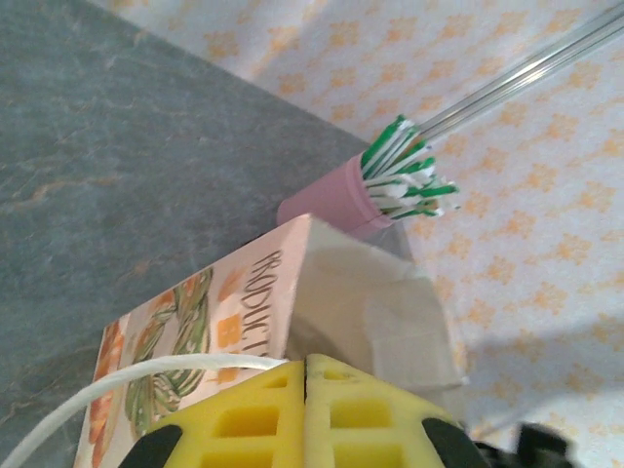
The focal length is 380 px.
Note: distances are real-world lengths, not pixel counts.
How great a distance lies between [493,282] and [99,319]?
26.91 inches

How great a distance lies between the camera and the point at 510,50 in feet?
2.273

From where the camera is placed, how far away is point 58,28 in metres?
0.427

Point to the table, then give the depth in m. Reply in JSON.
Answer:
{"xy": [118, 146], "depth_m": 0.427}

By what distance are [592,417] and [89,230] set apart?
78.0cm

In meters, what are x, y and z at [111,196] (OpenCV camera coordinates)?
(-0.205, -0.040, 0.400)

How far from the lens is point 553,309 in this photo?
2.206 ft

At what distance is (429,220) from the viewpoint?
2.811ft

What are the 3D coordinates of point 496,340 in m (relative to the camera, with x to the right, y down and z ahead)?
(0.363, 0.203, 0.730)

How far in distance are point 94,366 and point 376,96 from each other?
0.651 m

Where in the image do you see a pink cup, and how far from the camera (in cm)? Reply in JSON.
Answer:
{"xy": [331, 200], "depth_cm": 50.2}

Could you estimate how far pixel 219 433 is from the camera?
6.3 cm

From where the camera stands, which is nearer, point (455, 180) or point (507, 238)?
point (507, 238)

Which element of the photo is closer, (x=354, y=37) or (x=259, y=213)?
(x=259, y=213)

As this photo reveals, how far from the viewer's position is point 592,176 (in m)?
0.656

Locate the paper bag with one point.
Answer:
(245, 312)

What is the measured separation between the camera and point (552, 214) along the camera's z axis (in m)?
0.691

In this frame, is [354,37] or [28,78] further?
[354,37]

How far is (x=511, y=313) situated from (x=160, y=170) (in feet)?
2.159

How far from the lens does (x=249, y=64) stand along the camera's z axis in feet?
2.020
